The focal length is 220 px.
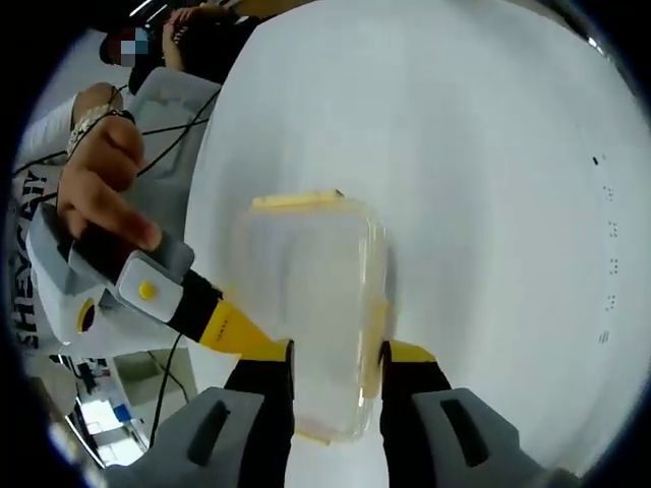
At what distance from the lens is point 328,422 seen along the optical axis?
0.617ft

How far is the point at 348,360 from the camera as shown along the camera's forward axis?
186 millimetres

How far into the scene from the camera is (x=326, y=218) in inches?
7.83

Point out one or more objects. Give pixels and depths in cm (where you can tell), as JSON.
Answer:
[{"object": "side latch", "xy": [378, 325]}, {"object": "white counter", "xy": [488, 203], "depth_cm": 15.0}, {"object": "clear plastic food container", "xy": [310, 325]}]

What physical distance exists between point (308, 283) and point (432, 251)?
0.118 m

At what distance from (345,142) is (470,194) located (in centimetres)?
13.1

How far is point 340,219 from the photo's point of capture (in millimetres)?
194

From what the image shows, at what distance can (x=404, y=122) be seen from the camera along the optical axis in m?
0.180

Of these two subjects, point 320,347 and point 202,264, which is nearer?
point 320,347

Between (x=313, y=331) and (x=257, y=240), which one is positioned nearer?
(x=313, y=331)

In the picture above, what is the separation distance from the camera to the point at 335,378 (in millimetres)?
189

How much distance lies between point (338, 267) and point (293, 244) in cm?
5.2

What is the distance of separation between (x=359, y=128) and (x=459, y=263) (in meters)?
0.161

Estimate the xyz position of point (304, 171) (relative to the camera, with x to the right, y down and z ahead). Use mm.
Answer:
(-31, -80, 215)

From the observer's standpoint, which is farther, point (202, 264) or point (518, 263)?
point (202, 264)

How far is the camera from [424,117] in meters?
0.173

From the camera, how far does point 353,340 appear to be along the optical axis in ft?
0.611

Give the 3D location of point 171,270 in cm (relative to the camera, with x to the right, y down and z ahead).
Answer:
(-7.8, 1.1, 8.2)
